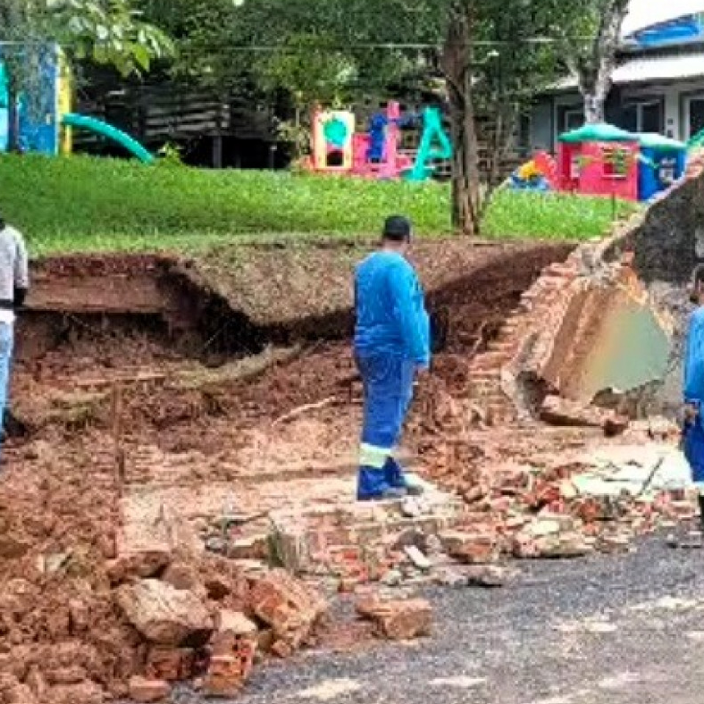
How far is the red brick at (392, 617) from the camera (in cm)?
742.6
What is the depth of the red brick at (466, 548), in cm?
929.7
